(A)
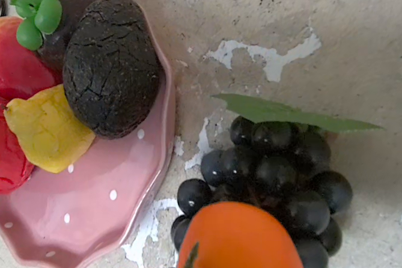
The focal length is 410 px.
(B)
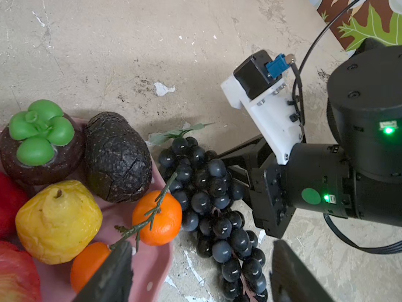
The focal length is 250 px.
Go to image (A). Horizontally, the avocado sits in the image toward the left.
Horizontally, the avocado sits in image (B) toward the left.
